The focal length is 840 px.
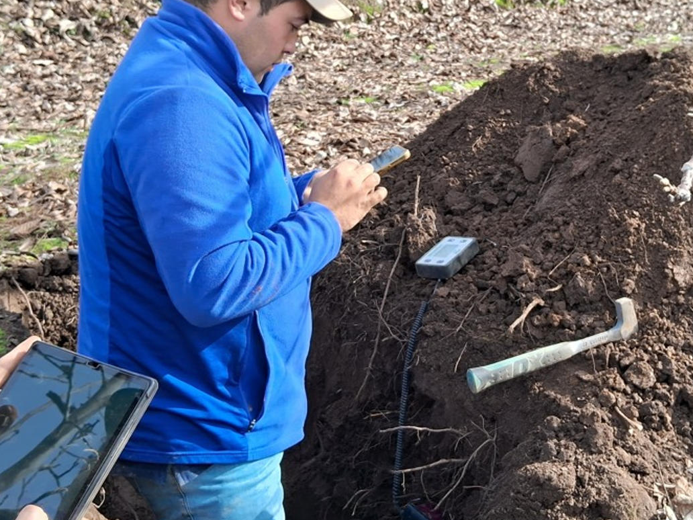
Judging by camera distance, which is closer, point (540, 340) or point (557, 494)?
point (557, 494)

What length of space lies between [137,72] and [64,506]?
3.27ft

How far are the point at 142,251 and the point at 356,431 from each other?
1.55m

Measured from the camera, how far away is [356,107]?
6.50 meters

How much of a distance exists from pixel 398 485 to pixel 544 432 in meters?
0.80

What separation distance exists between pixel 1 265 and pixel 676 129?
3.17m

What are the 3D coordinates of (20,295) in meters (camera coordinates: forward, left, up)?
(3.98, 1.46, -0.15)

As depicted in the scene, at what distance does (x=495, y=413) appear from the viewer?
9.36 feet

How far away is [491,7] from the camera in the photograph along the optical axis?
11.7 m

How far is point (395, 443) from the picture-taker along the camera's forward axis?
331 cm

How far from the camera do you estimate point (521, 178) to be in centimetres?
362

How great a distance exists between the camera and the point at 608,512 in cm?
234

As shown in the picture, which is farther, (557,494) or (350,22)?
(350,22)

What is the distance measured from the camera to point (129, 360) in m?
2.27

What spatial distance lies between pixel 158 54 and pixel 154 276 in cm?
56

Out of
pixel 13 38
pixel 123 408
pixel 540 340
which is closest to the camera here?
pixel 123 408

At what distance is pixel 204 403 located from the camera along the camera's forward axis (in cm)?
225

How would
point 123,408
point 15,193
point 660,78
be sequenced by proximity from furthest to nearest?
point 15,193 > point 660,78 > point 123,408

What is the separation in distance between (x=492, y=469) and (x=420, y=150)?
1.80 metres

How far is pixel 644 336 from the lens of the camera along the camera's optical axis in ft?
8.96

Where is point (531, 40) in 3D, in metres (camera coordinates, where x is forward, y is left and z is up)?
(10.24, -2.31, 2.74)

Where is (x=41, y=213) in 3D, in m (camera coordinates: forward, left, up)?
(4.87, 1.69, 0.27)
